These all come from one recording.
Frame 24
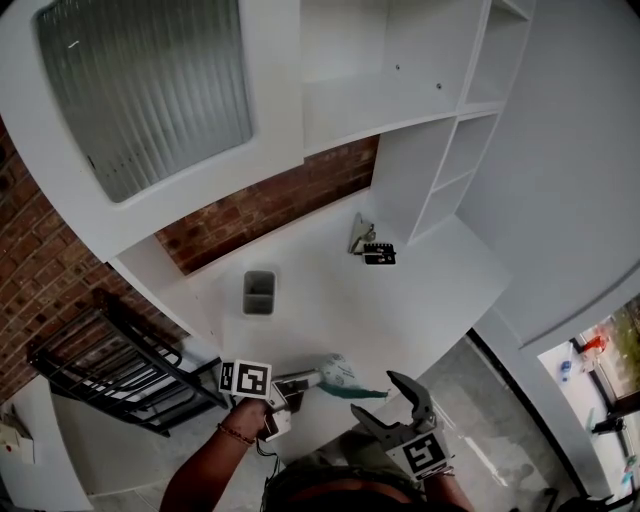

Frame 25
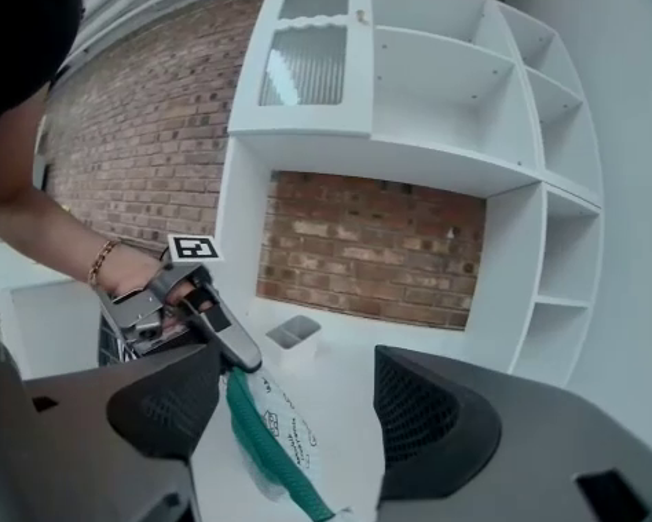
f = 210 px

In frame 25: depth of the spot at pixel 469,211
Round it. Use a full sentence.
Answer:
The estimated depth of the spot at pixel 469,211 from the camera is 0.67m.
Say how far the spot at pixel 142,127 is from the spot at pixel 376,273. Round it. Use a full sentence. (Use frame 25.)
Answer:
The 3D distance between the spot at pixel 142,127 and the spot at pixel 376,273 comes to 1.33m.
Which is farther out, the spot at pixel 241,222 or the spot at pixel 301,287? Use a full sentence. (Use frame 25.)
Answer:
Between the spot at pixel 241,222 and the spot at pixel 301,287, the one lying at greater depth is the spot at pixel 301,287.
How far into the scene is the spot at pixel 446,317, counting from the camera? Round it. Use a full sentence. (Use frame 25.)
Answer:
The estimated depth of the spot at pixel 446,317 from the camera is 0.71m.
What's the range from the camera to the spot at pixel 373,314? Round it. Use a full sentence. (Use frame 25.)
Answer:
Measured from the camera, the spot at pixel 373,314 is 0.72m away.
